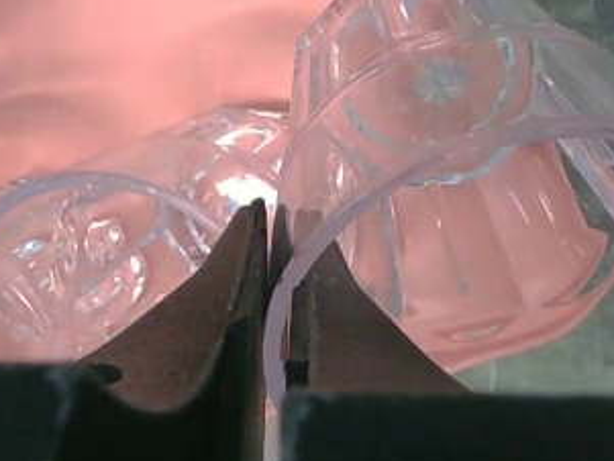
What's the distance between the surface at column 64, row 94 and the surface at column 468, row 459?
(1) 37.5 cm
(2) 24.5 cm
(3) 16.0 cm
(2)
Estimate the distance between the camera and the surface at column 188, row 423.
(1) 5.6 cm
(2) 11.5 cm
(1)
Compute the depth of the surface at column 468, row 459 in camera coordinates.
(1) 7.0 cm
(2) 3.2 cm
(2)
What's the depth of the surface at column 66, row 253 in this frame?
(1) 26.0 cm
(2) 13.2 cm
(1)
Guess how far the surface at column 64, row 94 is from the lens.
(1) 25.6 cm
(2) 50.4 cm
(1)
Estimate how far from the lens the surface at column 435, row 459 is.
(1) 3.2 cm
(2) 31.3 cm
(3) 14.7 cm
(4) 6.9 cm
(1)
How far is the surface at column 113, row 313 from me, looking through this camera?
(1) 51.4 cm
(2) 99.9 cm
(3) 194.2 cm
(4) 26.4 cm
(4)
